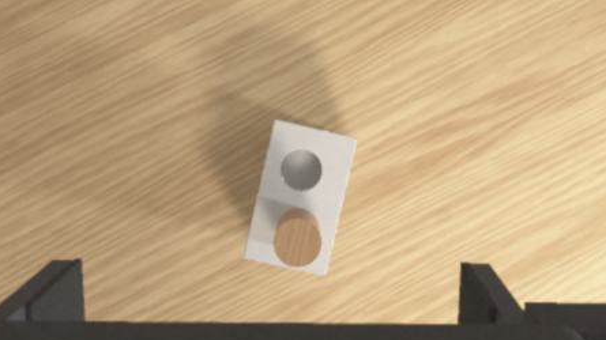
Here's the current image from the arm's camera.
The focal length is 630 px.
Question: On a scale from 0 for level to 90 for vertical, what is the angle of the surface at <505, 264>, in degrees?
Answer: 0

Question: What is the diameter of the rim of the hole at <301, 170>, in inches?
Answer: 1

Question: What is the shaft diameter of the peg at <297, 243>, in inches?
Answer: 1

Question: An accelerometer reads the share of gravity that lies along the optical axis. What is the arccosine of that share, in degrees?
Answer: 4

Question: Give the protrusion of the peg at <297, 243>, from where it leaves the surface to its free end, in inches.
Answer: 2

